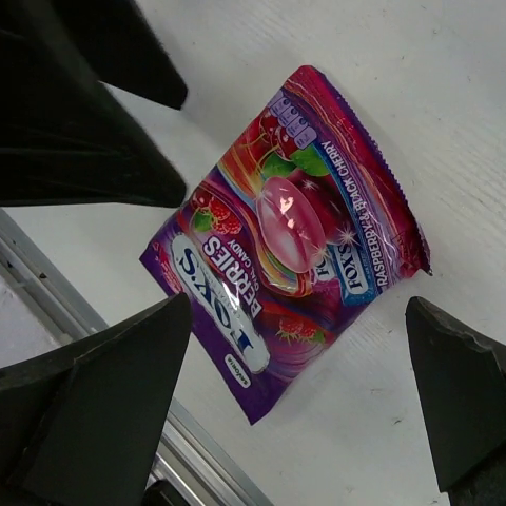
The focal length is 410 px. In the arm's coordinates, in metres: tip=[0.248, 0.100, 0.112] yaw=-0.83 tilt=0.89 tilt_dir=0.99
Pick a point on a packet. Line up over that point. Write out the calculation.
Packet: at (297, 231)
Where the gripper would land: (340, 287)
Offset right in the image ~ -0.023 m
Offset up in the image ~ 0.028 m
Image right, in the arm's axes = (cos(yaw), sin(yaw)) = (cos(-0.83), sin(-0.83)) = (0.675, -0.738)
Image up, in the arm's axes = (-sin(yaw), cos(yaw)) = (0.738, 0.675)
Move = offset right * image right + offset up * image up = -0.023 * (0.675, -0.738) + 0.028 * (0.738, 0.675) = (0.005, 0.036) m
Goal = tip + move = (0.248, 0.100) + (0.005, 0.036) = (0.253, 0.136) m
Length of the move = sqrt(0.005**2 + 0.036**2) = 0.036 m
Lined up before the move (within 0.02 m)? 0.036 >= 0.02, so no
